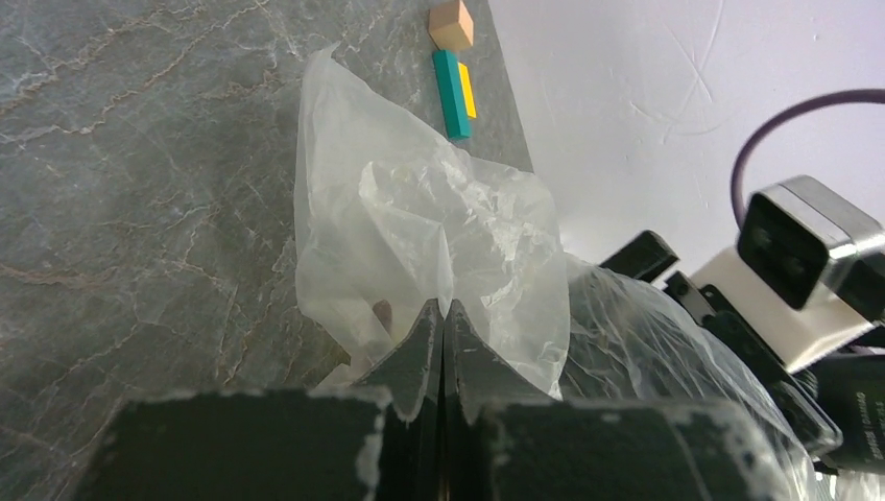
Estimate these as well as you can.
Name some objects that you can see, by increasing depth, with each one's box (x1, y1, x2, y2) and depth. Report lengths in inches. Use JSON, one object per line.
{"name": "wooden cube", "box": [429, 0, 474, 51], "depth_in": 15.1}
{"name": "teal rectangular block", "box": [433, 50, 471, 140], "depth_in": 15.6}

